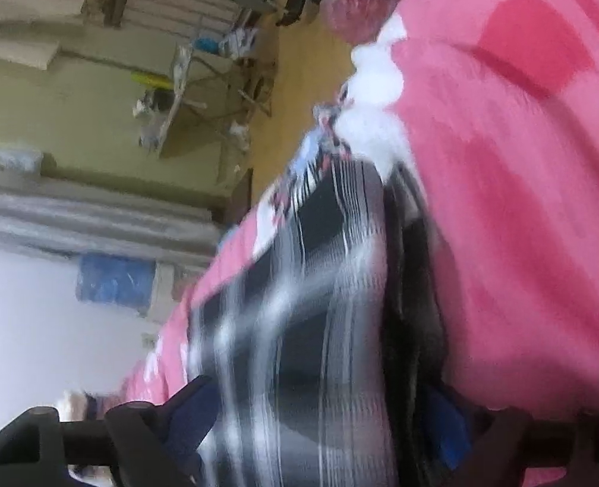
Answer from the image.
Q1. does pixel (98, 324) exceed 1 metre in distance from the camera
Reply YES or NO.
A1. YES

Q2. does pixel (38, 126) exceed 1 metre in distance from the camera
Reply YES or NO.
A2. YES

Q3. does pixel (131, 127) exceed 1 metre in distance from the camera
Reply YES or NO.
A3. YES

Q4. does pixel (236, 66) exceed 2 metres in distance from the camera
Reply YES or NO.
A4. YES

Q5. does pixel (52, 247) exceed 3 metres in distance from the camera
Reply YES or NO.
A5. NO

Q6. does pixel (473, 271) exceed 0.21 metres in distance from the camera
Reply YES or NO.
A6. NO

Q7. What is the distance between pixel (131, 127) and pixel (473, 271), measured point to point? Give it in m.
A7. 2.43 metres

